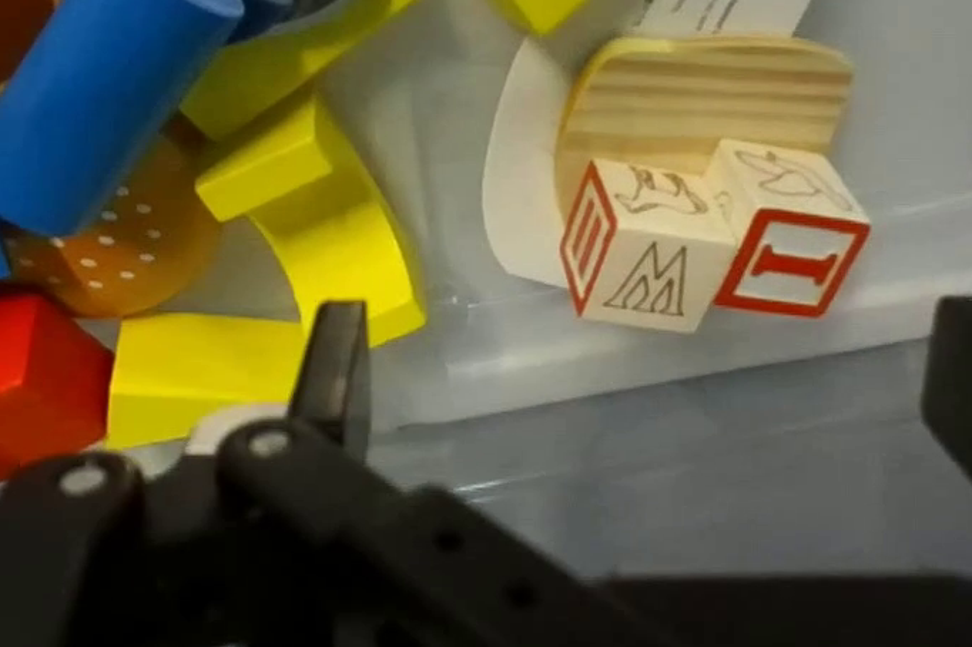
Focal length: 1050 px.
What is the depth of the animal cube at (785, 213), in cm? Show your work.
True size ≈ 4.1 cm
Edge pixels: (771, 313), (795, 149)
Size in the image = √((795 - 771)² + (313 - 149)²) = 166 px
Distance from the camera = focal length · true size / size in the image = 1050 · 4.1 / 166 = 25.9 cm
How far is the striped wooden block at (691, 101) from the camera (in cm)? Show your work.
True size ≈ 7.2 cm
Edge pixels: (560, 130), (851, 67)
Size in the image = √((851 - 560)² + (130 - 67)²) = 298 px
Distance from the camera = focal length · true size / size in the image = 1050 · 7.2 / 298 = 25.4 cm
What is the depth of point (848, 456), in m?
0.325
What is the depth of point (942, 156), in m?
0.300
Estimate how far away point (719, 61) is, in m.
0.249
